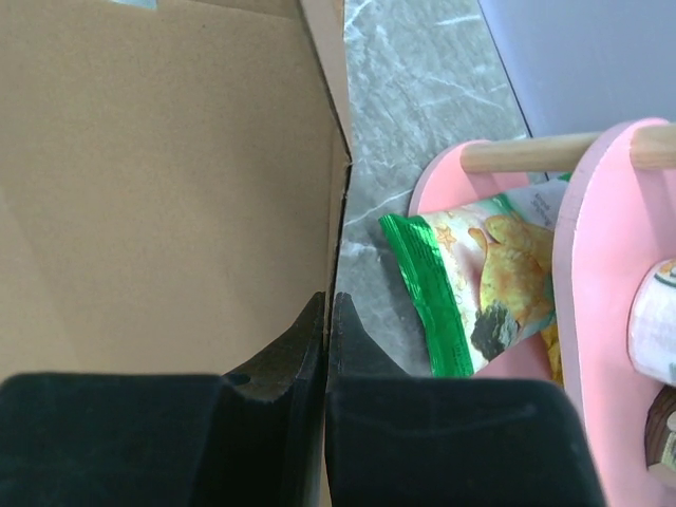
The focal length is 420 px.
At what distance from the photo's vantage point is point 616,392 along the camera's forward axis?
325 mm

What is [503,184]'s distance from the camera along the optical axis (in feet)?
1.50

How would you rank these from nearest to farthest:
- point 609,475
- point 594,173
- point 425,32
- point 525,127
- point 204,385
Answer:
point 204,385 < point 594,173 < point 609,475 < point 425,32 < point 525,127

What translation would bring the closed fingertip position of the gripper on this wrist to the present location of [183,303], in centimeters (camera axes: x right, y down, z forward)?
(-5.6, 0.1, 0.8)

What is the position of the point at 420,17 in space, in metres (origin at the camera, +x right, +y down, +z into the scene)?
(0.075, -0.234, 0.413)

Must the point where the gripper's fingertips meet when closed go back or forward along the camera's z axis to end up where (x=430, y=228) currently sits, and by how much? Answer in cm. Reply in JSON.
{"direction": "forward", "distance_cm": 22.2}

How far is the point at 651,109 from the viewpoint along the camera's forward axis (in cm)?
40.9

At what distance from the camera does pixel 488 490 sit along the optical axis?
0.03 metres

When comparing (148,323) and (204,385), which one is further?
(148,323)

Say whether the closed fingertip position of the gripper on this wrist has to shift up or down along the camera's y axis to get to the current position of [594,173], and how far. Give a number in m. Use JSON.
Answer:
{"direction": "up", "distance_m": 0.069}

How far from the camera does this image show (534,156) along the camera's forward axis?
13.80 inches

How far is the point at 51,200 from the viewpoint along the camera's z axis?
0.483 ft

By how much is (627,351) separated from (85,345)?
0.36 m

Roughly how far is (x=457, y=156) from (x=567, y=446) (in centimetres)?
42.1

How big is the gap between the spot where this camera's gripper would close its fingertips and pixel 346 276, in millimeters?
265

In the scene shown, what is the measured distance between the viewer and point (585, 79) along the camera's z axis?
437 mm

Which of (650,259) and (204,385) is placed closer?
(204,385)

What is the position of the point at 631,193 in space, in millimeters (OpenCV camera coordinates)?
(203, -41, 293)

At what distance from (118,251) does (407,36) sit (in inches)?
14.29

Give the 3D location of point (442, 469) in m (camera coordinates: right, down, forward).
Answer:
(0.007, 0.016, 0.029)

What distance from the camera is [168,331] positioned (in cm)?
15.7

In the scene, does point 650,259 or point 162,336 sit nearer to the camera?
point 162,336

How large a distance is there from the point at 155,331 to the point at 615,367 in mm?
329

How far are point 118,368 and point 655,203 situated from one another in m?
0.36

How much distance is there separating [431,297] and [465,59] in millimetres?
264

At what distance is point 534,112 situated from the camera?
0.51 m

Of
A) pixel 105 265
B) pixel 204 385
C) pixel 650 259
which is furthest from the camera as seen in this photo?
pixel 650 259
